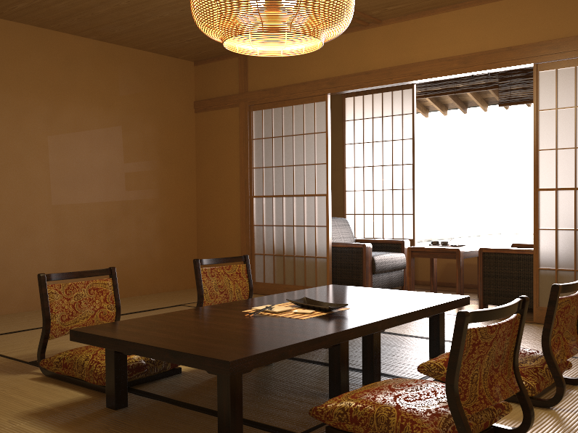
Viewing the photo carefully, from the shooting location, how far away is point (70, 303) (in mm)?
3578

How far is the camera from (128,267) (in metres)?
6.45

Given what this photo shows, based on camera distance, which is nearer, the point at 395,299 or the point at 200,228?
the point at 395,299

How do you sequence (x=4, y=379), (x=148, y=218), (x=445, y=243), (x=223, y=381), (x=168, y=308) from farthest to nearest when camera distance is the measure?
(x=148, y=218) > (x=445, y=243) > (x=168, y=308) > (x=4, y=379) > (x=223, y=381)

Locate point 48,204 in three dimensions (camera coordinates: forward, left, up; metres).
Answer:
(5.79, 2.16, 0.11)

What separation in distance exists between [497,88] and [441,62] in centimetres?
178

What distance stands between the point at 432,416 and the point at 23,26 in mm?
4962

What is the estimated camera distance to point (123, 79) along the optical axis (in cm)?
640

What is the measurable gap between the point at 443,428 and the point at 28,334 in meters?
3.36

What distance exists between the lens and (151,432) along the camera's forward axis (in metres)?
2.55

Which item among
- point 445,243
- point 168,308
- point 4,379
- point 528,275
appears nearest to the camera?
point 4,379

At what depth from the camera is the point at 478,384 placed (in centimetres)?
219

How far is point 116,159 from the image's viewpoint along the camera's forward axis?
6.35m

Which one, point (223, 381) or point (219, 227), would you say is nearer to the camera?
point (223, 381)

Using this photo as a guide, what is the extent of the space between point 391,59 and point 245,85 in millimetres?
1708

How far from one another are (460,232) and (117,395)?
1016 cm

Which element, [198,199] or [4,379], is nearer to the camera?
[4,379]

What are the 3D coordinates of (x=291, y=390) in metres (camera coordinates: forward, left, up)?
(3.10, -0.01, -0.84)

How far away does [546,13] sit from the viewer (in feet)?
15.5

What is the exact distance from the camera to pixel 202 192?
7.08 metres

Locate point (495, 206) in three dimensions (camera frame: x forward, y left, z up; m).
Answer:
(12.95, -4.17, 0.20)

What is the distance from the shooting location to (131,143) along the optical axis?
21.3 feet

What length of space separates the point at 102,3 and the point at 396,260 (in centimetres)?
364
